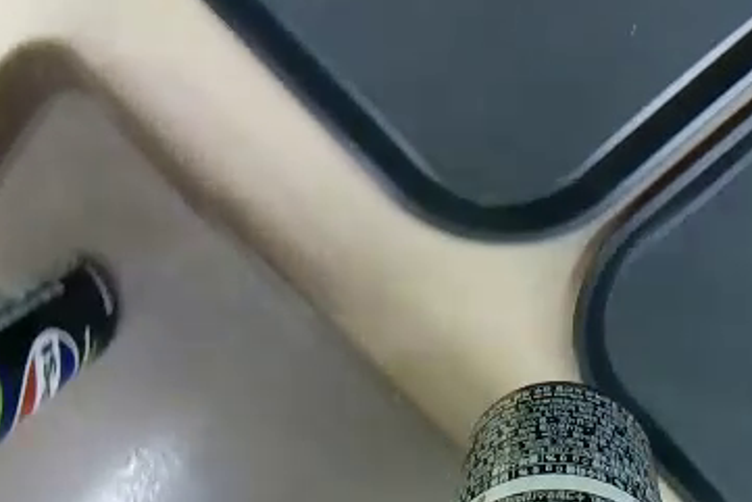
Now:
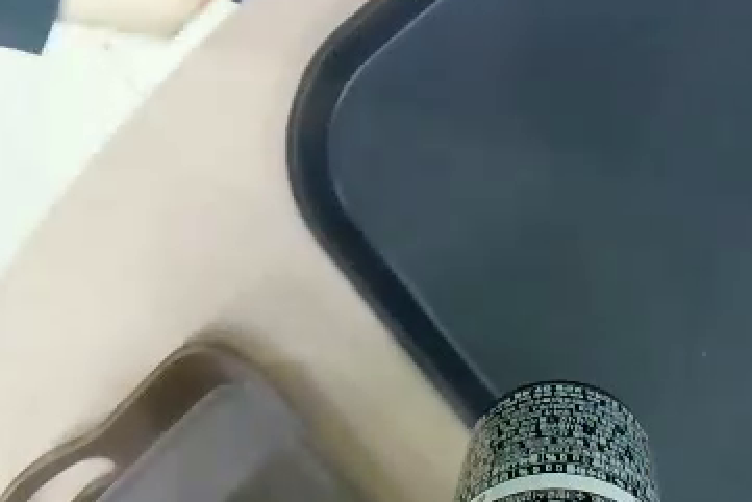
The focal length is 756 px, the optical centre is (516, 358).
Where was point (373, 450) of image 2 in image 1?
[196, 135]
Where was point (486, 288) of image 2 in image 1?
out of view
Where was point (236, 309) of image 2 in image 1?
[63, 17]
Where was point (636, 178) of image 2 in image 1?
out of view
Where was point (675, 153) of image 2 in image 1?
out of view
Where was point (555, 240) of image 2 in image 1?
out of view
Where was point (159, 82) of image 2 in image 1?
out of view
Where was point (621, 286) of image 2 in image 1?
out of view
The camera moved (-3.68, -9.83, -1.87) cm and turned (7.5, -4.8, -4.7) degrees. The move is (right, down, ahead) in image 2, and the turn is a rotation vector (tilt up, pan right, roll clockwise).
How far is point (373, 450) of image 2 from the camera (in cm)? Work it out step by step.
Match in image 1: (196, 135)
Lens distortion: too large to triangulate
Depth: about 30.8 cm
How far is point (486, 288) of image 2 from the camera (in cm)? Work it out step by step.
Match in image 1: out of view, so can't triangulate
Depth: about 28.6 cm
